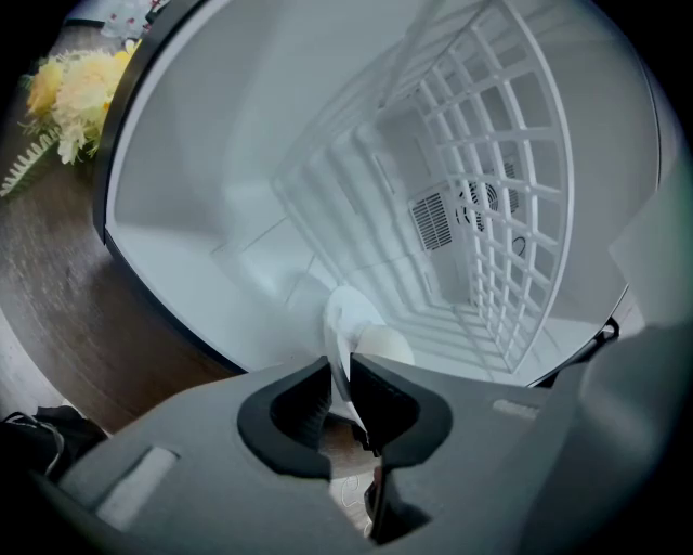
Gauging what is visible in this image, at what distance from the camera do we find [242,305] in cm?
10.0

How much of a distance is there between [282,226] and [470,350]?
338mm

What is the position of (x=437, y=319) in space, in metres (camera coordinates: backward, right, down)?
(-0.296, 0.187, 0.087)

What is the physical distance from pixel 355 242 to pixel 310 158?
0.14 m

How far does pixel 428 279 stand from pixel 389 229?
127mm

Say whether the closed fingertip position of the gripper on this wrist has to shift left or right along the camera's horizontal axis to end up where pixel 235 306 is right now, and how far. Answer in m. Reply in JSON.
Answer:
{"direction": "left", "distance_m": 0.080}

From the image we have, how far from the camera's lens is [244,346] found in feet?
0.30

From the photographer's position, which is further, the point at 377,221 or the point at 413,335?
the point at 413,335

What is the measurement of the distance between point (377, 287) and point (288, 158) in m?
0.25

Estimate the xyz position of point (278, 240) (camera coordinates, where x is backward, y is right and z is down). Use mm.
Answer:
(-166, -70, -38)

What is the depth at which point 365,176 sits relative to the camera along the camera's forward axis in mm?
204

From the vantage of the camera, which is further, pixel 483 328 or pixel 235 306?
pixel 483 328

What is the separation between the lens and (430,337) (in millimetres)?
278

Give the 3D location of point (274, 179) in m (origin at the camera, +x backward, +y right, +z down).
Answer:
(-0.185, -0.091, -0.125)

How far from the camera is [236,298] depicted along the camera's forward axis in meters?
0.10

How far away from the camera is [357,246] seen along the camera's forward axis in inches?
10.37

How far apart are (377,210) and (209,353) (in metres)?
0.25

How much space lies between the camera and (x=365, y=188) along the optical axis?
21.3cm

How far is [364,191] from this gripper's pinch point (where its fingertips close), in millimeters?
204

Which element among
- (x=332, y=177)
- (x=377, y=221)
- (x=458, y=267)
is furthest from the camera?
(x=458, y=267)

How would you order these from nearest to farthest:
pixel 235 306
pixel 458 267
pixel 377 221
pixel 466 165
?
pixel 235 306, pixel 466 165, pixel 377 221, pixel 458 267

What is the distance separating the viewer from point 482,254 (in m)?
0.18

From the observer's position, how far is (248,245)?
0.12 metres

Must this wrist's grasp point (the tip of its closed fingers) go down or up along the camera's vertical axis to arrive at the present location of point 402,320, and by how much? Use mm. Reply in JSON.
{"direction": "down", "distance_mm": 44}

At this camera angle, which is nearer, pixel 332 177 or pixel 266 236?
pixel 266 236

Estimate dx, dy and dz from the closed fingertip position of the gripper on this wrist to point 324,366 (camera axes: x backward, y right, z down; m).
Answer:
(0.020, -0.020, 0.001)

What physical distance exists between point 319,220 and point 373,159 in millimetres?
115
